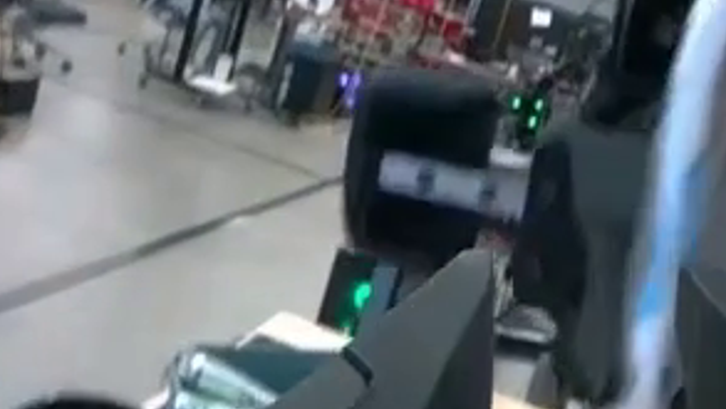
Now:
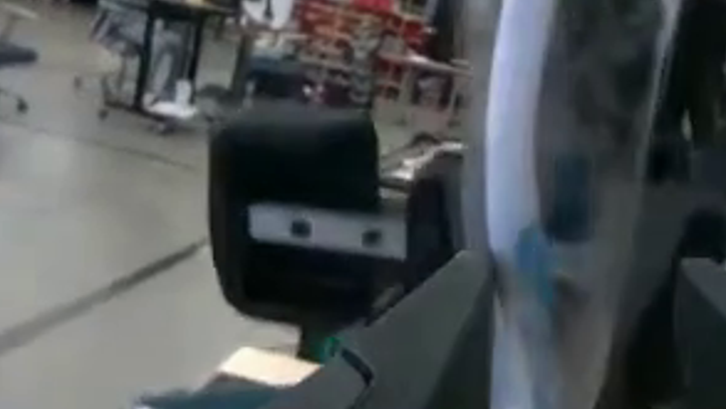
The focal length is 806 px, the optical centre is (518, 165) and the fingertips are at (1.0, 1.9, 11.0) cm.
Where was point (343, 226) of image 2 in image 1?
[463, 182]
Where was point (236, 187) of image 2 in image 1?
[373, 136]
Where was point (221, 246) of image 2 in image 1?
[353, 188]
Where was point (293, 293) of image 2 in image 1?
[408, 238]
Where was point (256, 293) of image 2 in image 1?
[376, 234]
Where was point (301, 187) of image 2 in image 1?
[426, 143]
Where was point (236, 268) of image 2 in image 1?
[362, 210]
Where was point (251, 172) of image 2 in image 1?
[387, 123]
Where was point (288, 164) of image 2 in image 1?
[419, 121]
